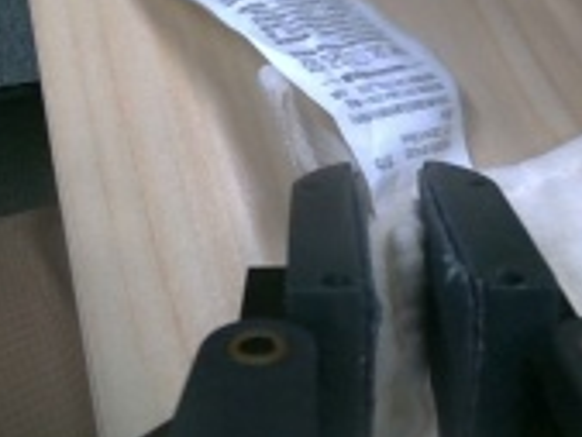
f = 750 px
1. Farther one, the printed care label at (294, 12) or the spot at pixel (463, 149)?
It's the printed care label at (294, 12).
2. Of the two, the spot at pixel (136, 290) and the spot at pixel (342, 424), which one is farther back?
I'd go with the spot at pixel (136, 290).
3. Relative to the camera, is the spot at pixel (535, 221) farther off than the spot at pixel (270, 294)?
Yes.
